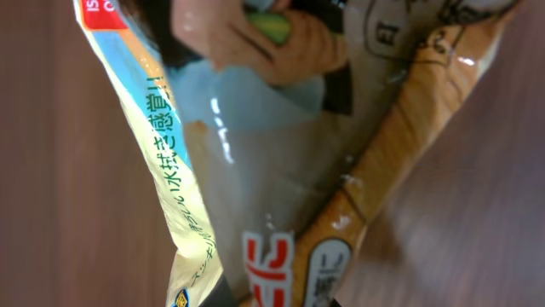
### how far apart the spot at x=371, y=267 and the spot at x=66, y=257
A) 0.205m
B) 0.380m
C) 0.110m
D) 0.059m
B

### How far is the spot at x=427, y=225 from where the picture was taken?
A) 0.395m
B) 0.186m
C) 0.087m
B

### Report the depth difference of the spot at x=66, y=257 with respect to the spot at x=167, y=275.
A) 0.160m
B) 0.075m
B

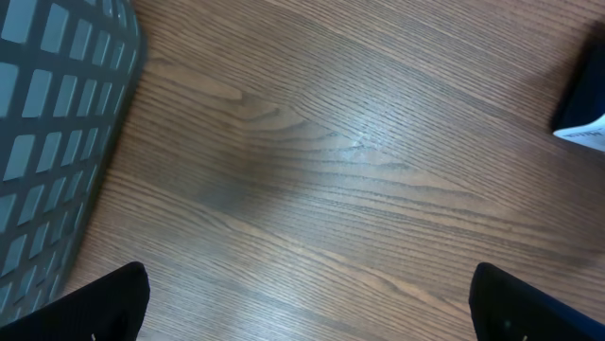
### how far apart the spot at x=107, y=266 and the spot at x=301, y=73
A) 0.288m
B) 1.220m
C) 0.754m
D) 0.466m
A

### How far is the spot at x=331, y=13 from where the picture was taken?
A) 1.403m
B) 0.298m
C) 0.837m
D) 0.500m
B

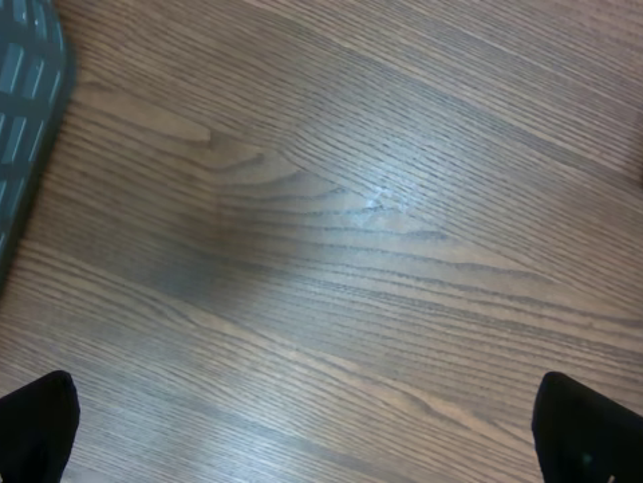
### how far apart the spot at x=614, y=369 and the spot at x=40, y=407
A) 0.584m
B) 0.410m
C) 0.830m
B

### How far is the spot at x=40, y=407 from where the picture was taken?
A) 0.115m
B) 0.081m
B

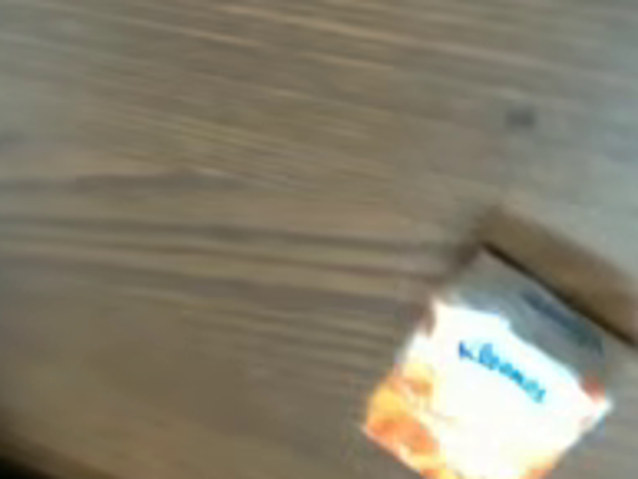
### how far apart the spot at x=11, y=8 and the spot at x=599, y=160
A) 0.190m
B) 0.280m
A

### How far is the spot at x=11, y=8 from where the picture was taken?
A) 0.083m
B) 0.167m
C) 0.041m
D) 0.339m
D

